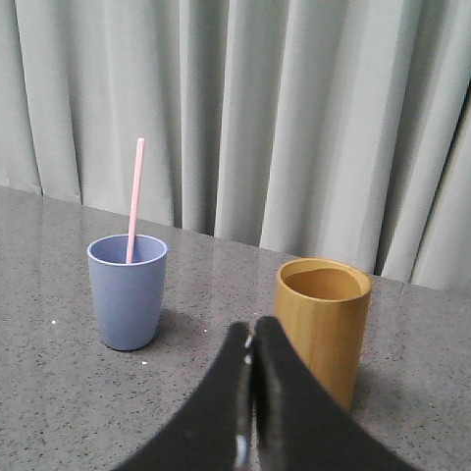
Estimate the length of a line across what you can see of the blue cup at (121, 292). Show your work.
Physical size ≈ 6.7 cm
Opposite edges: (92, 292), (162, 292)
Apparent size = 162 - 92 = 70 px
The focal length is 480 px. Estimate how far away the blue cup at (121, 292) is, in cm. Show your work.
Depth = focal length · physical size / apparent size = 480 · 6.7 / 70 = 45.9 cm
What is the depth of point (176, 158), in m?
0.84
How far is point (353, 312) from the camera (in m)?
0.38
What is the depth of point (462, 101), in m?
0.63
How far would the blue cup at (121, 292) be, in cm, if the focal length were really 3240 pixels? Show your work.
Depth = focal length · physical size / apparent size = 3240 · 6.7 / 70 = 310.1 cm
